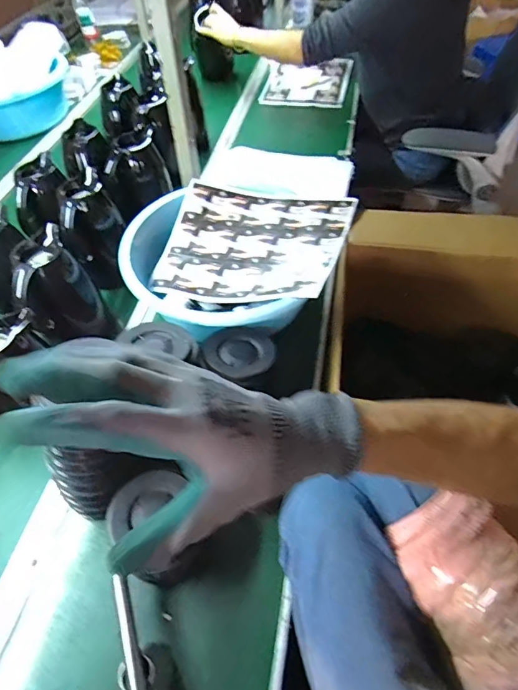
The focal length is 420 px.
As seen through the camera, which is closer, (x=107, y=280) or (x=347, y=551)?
(x=347, y=551)

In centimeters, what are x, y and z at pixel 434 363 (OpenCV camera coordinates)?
(48.1, 5.2, 118.6)

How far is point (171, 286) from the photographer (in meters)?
0.785

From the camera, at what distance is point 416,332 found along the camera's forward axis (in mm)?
1142

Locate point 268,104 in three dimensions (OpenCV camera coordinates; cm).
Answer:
(2.9, -79.3, 141.0)

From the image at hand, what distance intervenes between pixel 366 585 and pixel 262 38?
4.713 feet

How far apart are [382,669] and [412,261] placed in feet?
2.593

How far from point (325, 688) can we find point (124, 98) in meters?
1.211

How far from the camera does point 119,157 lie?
86.8cm

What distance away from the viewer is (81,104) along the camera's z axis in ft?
4.927

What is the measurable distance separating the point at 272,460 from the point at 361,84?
1502mm

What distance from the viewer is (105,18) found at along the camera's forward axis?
213.2cm

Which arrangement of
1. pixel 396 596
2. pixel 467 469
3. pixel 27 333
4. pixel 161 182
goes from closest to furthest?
pixel 467 469, pixel 396 596, pixel 27 333, pixel 161 182

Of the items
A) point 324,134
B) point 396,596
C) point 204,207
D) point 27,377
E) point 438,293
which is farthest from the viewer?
point 324,134

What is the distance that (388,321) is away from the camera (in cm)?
113.7

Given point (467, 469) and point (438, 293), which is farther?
point (438, 293)

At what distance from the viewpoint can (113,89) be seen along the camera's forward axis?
3.446ft

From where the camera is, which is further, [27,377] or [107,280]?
[107,280]

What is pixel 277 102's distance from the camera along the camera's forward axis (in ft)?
4.642

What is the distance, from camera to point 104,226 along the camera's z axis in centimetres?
81.9

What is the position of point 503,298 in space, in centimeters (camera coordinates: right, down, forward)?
(57.0, -10.7, 101.7)

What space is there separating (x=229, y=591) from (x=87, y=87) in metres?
1.736

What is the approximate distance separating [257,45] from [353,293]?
33.59 inches
